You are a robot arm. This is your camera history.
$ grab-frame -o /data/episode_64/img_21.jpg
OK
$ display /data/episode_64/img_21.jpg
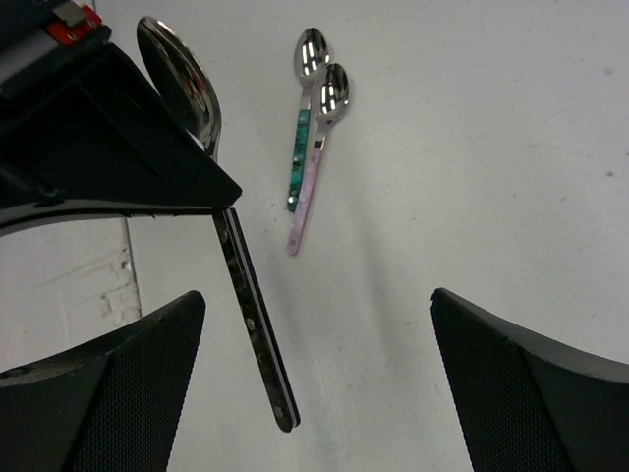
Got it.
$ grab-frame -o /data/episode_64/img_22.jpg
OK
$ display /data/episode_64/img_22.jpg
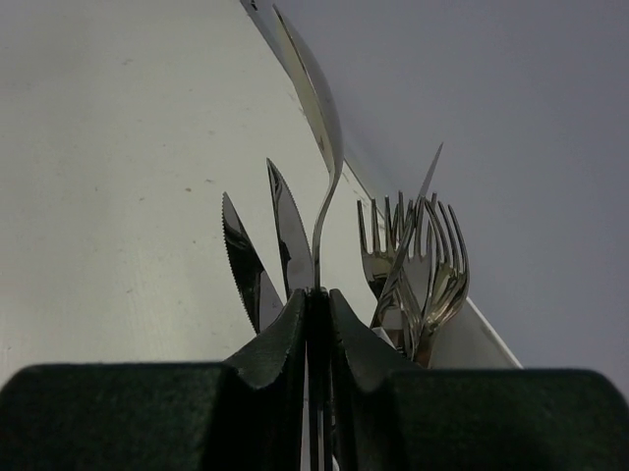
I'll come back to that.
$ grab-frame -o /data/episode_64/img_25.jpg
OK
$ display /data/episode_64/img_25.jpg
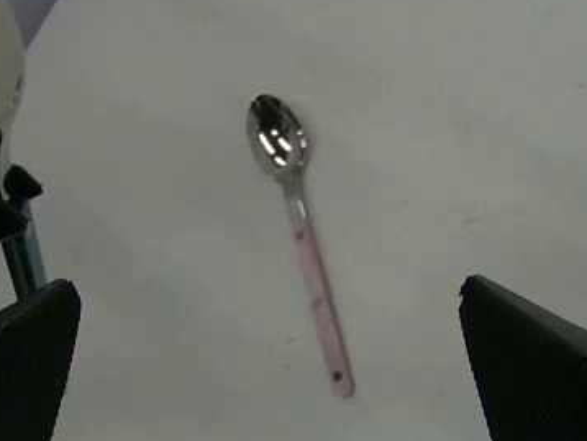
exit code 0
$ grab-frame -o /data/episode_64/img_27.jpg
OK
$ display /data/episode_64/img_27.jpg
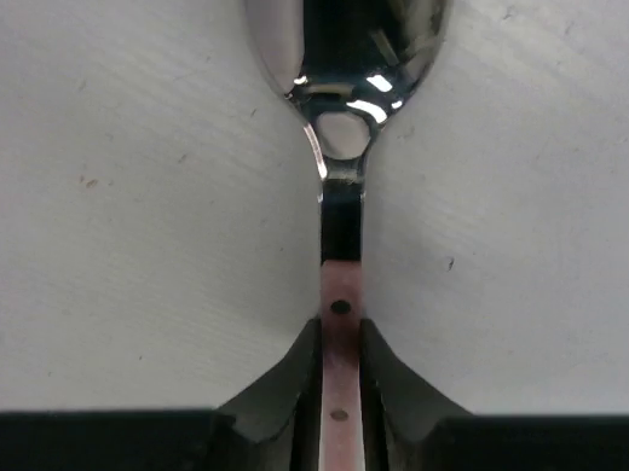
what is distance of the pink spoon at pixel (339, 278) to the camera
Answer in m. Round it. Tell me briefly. 0.13 m from the camera.
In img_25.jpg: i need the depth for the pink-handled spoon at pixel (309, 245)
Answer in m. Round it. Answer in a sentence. Its depth is about 0.43 m.
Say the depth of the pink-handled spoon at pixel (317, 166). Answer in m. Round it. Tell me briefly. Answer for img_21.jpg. About 0.42 m.
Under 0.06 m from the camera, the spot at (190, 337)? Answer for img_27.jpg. nope
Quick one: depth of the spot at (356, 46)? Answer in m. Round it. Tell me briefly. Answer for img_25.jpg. Estimated at 0.45 m.
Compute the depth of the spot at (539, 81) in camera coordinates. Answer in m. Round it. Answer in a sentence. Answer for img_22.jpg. It's roughly 0.32 m from the lens.
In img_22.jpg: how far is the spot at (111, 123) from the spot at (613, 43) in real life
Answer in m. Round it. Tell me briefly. 0.48 m or so.
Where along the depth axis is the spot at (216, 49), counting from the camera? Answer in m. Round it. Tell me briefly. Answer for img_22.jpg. Approximately 0.62 m.
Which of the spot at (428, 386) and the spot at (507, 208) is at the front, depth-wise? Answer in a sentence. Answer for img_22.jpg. It's the spot at (428, 386).
